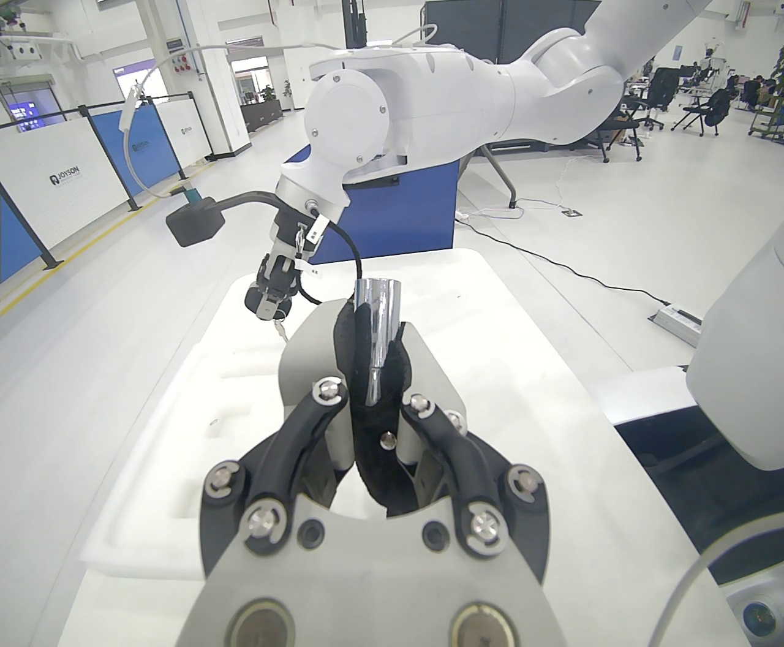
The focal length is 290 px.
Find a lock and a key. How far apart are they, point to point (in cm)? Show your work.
Lock: pixel (378, 334), depth ≈ 12.2 cm
Key: pixel (280, 326), depth ≈ 41.2 cm
Difference across the image ≈ 13.5 cm
Depth difference = 41.2 - 12.2 = 29.0 cm
Straight-line distance = sqrt(difference across the image^2 + depth difference^2) = sqrt(13.5^2 + 29.0^2) = 32.0 cm
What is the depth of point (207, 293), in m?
1.84
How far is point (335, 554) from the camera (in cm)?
5.6
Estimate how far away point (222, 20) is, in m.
4.97
